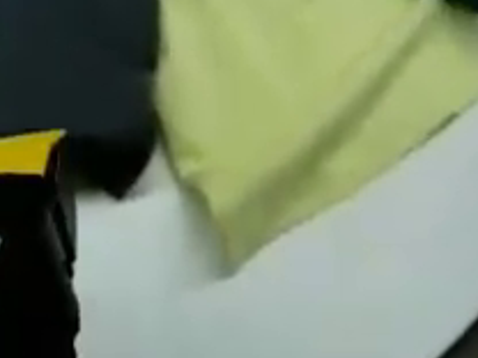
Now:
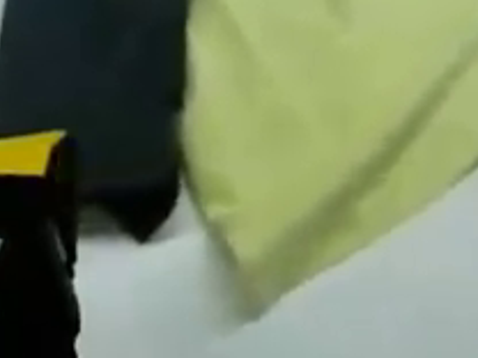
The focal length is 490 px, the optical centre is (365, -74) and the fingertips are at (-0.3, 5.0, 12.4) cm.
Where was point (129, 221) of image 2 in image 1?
[105, 181]
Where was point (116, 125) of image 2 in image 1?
[91, 87]
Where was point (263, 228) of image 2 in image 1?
[234, 185]
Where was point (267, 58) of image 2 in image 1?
[236, 26]
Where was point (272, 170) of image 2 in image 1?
[242, 130]
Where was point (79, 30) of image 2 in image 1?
out of view
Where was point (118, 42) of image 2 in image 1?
[93, 10]
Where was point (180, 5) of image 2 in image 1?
out of view
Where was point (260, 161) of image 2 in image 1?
[231, 121]
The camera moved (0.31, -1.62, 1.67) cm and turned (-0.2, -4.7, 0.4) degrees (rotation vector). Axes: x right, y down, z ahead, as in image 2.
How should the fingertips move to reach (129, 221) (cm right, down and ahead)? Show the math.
Same point in image 1: (105, 181)
Lens distortion: too large to triangulate
Depth ≈ 16.5 cm
Right of the camera ≈ -10.2 cm
Down from the camera ≈ 12.8 cm
Offset = (right, down, depth) - fingertips = (-10.2, 12.8, 16.5) - (-0.3, 5.0, 12.4) = (-9.9, 7.8, 4.1) cm
Between the fingers? no
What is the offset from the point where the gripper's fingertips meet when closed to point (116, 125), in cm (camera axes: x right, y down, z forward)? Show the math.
Same point in image 1: (91, 87)
Lens distortion: too large to triangulate
Depth ≈ 18.8 cm
Right of the camera ≈ -11.3 cm
Down from the camera ≈ 9.0 cm
Offset = (right, down, depth) - fingertips = (-11.3, 9.0, 18.8) - (-0.3, 5.0, 12.4) = (-11.0, 4.0, 6.4) cm
Between the fingers? no
